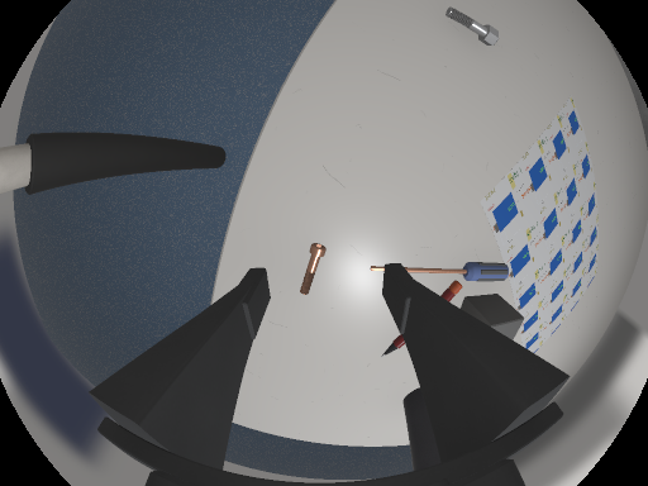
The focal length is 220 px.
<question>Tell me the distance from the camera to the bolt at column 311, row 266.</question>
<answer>5.1 inches or so.</answer>
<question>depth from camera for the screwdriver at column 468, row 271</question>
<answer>5.1 inches, roughly.</answer>
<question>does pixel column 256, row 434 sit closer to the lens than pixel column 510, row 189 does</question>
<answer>Nope</answer>
